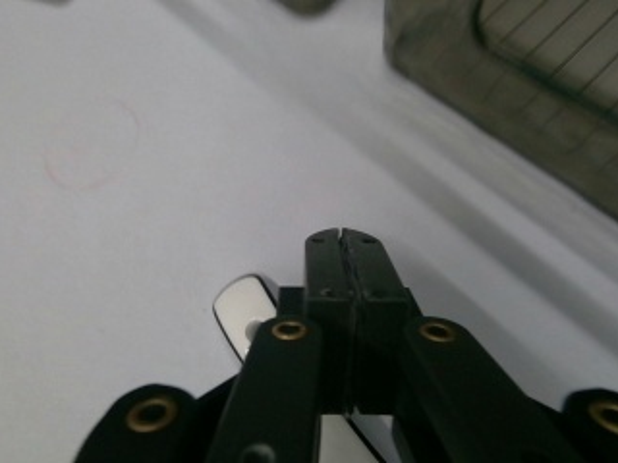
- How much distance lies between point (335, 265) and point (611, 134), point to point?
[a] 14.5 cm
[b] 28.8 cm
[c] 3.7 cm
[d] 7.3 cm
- [d] 7.3 cm
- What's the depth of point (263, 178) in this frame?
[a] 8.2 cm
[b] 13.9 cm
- [b] 13.9 cm
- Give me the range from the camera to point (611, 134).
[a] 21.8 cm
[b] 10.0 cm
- [b] 10.0 cm
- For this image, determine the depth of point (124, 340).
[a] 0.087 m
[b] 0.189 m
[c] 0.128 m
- [c] 0.128 m
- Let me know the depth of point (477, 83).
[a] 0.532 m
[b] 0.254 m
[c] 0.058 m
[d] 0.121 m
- [d] 0.121 m
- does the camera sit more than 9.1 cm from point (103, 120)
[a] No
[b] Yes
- [b] Yes
